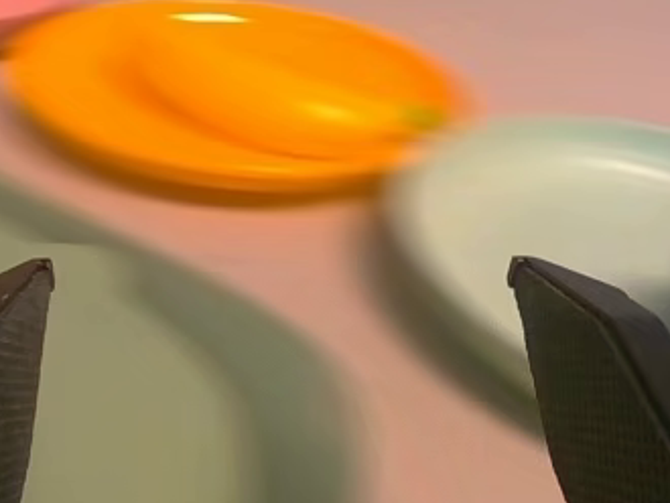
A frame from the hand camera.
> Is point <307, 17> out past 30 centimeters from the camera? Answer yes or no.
yes
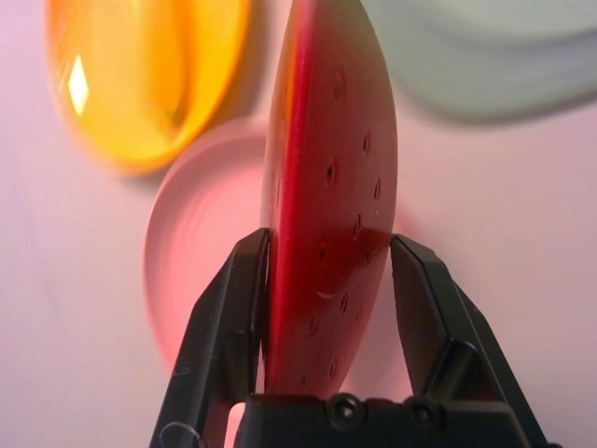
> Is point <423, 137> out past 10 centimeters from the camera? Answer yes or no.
yes
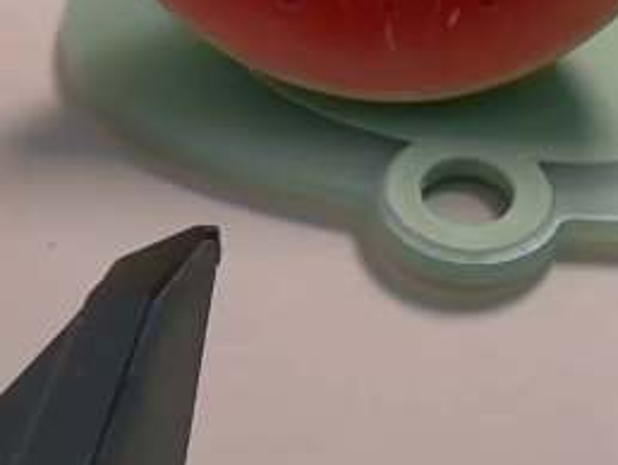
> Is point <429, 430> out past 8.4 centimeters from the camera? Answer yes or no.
yes
